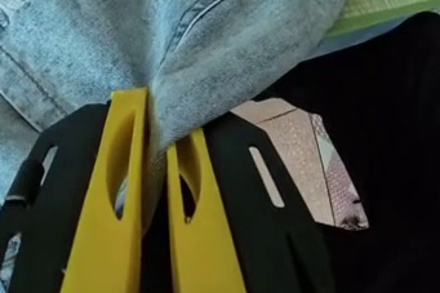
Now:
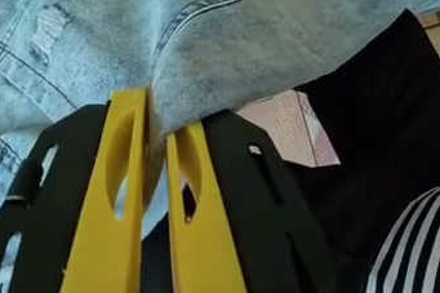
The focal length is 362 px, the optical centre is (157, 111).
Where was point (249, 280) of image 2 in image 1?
on the gripper
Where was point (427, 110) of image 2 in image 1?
out of view
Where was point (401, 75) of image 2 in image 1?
out of view
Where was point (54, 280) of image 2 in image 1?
on the gripper
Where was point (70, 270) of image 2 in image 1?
on the gripper
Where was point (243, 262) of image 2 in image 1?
on the gripper
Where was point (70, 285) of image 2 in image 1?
on the gripper
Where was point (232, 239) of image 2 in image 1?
on the gripper
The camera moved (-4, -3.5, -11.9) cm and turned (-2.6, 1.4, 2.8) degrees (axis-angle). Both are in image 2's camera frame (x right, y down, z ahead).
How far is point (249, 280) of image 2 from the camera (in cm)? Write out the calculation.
Same point in image 1: it moves with the camera, so can't triangulate
Depth ≈ 6.8 cm
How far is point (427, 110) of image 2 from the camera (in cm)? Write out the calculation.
Same point in image 1: out of view, so can't triangulate
Depth ≈ 47.2 cm
